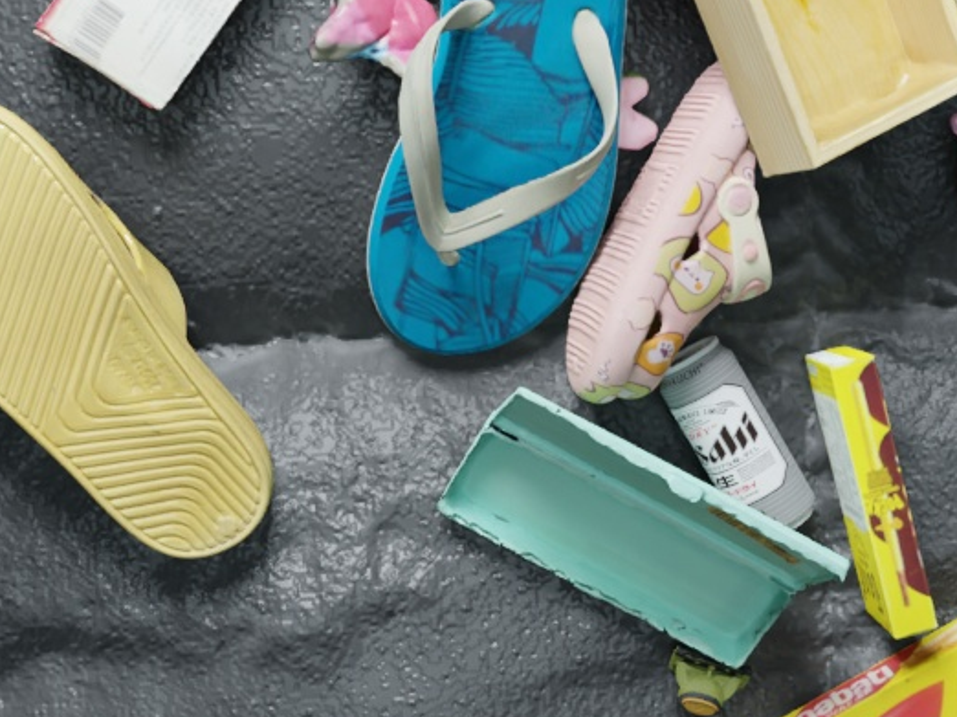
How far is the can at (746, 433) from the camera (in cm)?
89.3
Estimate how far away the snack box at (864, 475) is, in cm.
89.5
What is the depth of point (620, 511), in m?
0.83
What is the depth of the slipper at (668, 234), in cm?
87.0
